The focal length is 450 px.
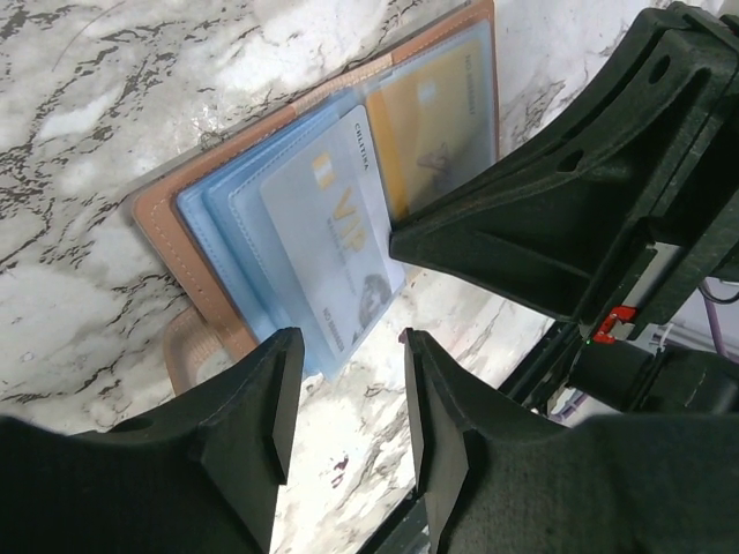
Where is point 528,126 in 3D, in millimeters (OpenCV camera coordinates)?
(85, -86, 248)

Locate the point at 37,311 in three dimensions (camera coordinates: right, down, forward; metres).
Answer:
(-0.089, 0.008, 0.119)

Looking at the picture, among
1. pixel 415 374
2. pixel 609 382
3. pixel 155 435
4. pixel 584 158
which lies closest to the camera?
pixel 155 435

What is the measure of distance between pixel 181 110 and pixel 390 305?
0.12 m

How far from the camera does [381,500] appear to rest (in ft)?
0.98

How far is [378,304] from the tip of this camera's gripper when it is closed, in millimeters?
53

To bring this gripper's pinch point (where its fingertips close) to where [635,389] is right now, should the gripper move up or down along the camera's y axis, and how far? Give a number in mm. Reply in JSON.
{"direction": "down", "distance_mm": 74}

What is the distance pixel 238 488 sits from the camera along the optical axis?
7.6 cm

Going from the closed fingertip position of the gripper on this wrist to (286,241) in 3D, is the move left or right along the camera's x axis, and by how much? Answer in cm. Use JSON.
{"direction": "left", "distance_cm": 2.2}

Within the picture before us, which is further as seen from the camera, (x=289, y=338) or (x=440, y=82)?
(x=440, y=82)

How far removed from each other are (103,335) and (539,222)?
15.1 cm

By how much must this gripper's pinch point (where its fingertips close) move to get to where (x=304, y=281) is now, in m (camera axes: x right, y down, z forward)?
(-0.018, -0.019, 0.012)

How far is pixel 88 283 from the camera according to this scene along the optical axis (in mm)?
125

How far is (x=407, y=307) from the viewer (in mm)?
234

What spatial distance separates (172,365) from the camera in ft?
0.49

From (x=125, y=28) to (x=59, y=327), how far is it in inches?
3.17

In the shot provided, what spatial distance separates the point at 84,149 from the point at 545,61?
22.1 centimetres

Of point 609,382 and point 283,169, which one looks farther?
point 609,382

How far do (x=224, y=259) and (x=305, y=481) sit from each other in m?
0.14

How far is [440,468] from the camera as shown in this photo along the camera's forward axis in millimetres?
76

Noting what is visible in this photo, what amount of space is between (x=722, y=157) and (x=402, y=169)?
0.11 m

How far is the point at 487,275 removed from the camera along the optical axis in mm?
189

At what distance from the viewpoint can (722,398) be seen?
0.34 meters

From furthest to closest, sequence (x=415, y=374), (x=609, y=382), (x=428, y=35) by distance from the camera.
(x=609, y=382)
(x=428, y=35)
(x=415, y=374)

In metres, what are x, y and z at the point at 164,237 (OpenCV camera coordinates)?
(-0.060, -0.013, 0.129)

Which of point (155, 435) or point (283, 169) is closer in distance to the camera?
point (155, 435)

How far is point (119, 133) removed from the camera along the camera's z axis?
0.12m
